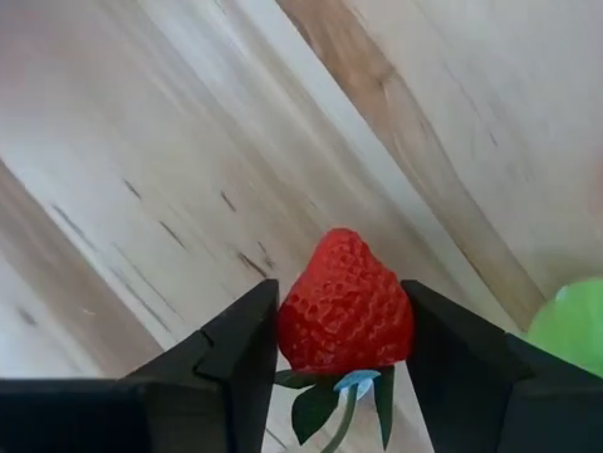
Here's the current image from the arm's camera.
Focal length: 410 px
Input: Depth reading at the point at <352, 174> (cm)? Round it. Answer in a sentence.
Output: It's roughly 12 centimeters from the lens.
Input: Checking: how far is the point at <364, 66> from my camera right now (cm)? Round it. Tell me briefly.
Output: About 11 centimeters.
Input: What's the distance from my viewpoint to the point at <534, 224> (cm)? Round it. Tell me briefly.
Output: 12 centimeters or so.
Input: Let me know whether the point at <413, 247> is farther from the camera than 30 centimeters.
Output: no
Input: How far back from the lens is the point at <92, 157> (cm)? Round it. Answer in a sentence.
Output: It's 11 centimeters away.
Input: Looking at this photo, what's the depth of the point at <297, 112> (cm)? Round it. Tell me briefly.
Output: About 12 centimeters from the camera.
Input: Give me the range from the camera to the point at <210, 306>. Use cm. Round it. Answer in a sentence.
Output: It's about 12 centimeters away.
